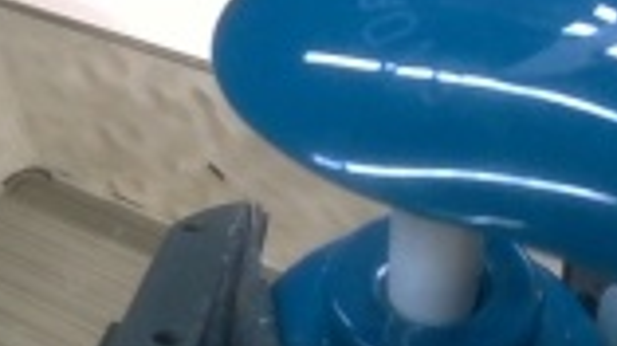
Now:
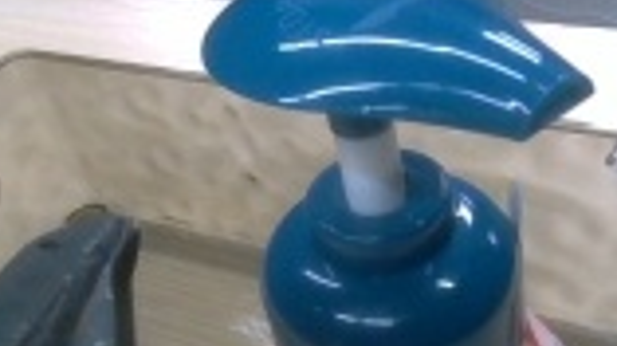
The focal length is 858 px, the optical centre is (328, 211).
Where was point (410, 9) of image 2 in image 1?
moved
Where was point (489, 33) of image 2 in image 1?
moved
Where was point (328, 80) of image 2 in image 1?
moved
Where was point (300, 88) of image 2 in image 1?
moved
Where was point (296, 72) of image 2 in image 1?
moved
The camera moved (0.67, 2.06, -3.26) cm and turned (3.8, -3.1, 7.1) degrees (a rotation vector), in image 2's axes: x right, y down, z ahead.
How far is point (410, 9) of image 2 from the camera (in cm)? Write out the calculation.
In image 1: it moved, so can't triangulate
Depth ≈ 8.6 cm
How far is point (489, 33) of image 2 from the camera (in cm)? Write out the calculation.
In image 1: it moved, so can't triangulate
Depth ≈ 8.1 cm
